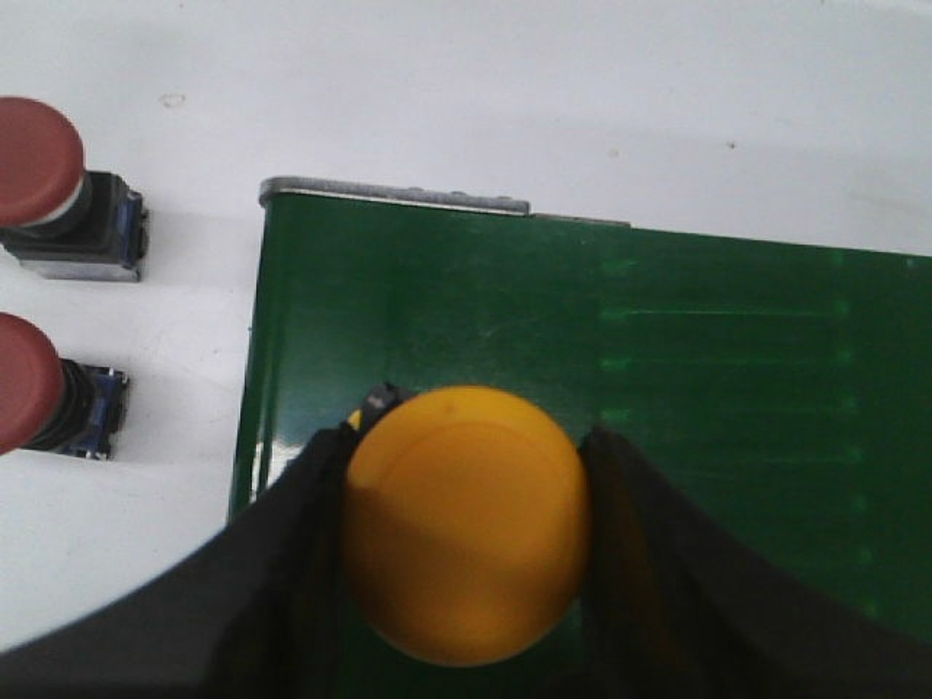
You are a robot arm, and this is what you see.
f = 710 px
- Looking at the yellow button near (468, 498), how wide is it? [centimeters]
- 3.9 cm, roughly.
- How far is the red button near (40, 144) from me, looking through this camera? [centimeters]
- It's roughly 19.6 cm from the lens.
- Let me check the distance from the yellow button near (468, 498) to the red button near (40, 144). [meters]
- Around 0.163 m.
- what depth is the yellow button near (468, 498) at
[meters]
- Maybe 0.110 m.
